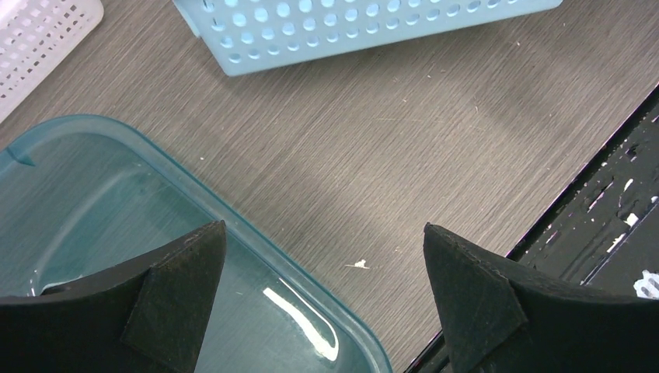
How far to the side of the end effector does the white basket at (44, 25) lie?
27.2 centimetres to the left
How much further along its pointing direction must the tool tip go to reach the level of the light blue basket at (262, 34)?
15.5 centimetres
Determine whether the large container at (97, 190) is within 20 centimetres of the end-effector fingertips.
No
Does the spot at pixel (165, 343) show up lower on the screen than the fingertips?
Yes
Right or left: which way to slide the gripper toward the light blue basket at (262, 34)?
Left
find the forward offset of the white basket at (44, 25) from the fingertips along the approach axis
24.4 centimetres
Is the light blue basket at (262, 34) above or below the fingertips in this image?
Above
